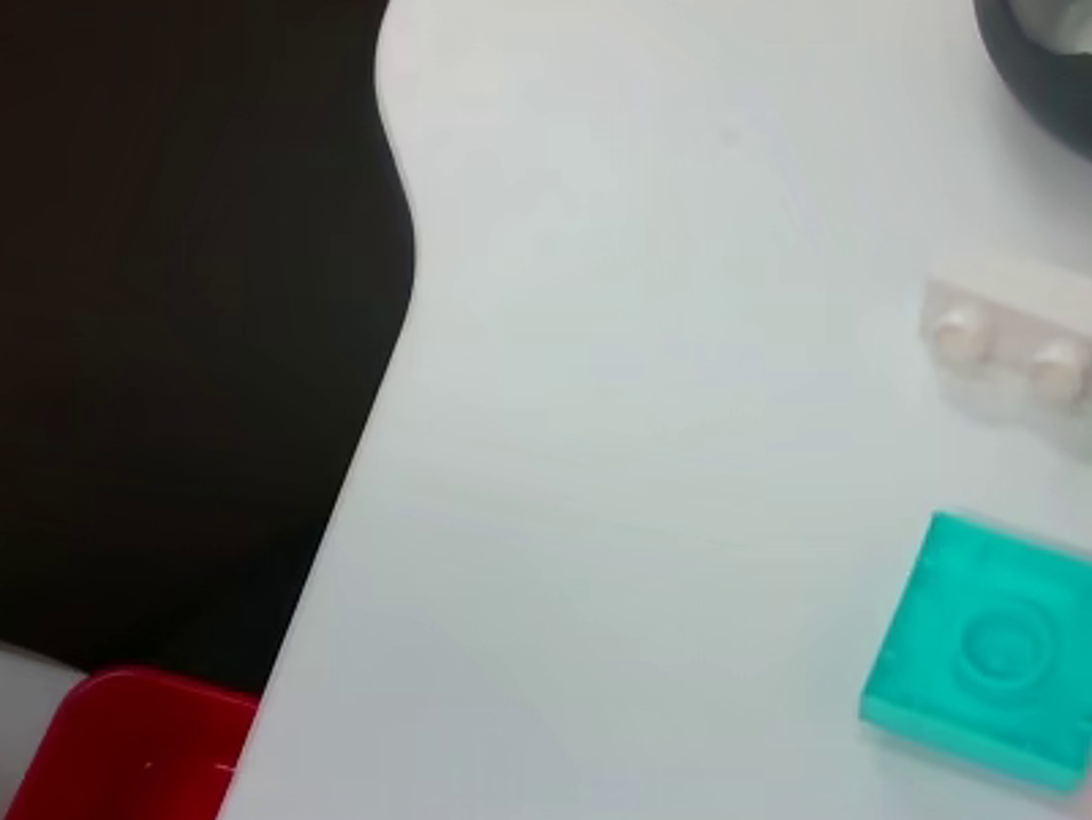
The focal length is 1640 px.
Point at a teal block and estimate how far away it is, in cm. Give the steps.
Location: (1011, 630)
Endpoints: (966, 758), (1037, 546)
Apparent size = sqrt((1037 - 966)^2 + (758 - 546)^2) = 224 px
True size: about 3.2 cm
Depth = focal length * true size / apparent size = 1640 * 3.2 / 224 = 23.4 cm
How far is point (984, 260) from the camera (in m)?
0.252
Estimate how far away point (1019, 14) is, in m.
0.251
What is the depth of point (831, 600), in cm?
24.5
